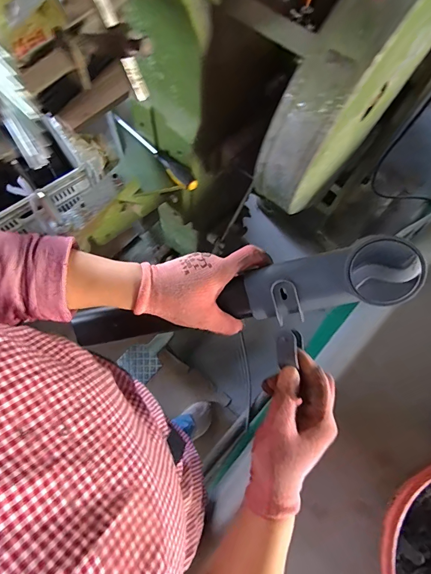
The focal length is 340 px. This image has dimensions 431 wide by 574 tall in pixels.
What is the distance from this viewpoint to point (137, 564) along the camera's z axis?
0.209 m

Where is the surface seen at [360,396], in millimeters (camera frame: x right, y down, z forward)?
(260, 203, 656)

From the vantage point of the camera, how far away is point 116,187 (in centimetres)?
62.0

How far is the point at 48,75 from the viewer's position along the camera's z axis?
0.291 meters

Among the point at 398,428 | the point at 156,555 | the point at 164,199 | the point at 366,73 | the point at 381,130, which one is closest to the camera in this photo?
the point at 156,555

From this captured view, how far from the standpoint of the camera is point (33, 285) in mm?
315

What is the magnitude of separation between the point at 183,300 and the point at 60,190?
989 mm

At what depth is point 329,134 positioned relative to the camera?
429mm

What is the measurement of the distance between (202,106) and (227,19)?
0.380ft

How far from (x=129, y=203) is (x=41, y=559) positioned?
1.869ft

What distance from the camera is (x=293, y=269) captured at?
0.355 m

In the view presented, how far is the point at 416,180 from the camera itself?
5.335ft

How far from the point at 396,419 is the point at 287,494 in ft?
1.306

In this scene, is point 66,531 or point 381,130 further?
point 381,130

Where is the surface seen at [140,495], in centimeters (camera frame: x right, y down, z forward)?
(-5.5, 14.6, 23.6)

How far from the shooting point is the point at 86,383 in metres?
0.262

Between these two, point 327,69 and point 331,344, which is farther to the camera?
point 331,344

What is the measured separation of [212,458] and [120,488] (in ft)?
3.165

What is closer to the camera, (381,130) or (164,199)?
(164,199)

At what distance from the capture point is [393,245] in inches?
12.73

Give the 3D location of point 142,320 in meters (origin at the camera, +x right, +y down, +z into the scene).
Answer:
(-0.094, 0.042, 0.417)

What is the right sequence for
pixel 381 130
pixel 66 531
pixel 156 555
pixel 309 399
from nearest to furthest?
pixel 66 531 → pixel 156 555 → pixel 309 399 → pixel 381 130

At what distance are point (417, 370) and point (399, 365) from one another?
3.3 centimetres
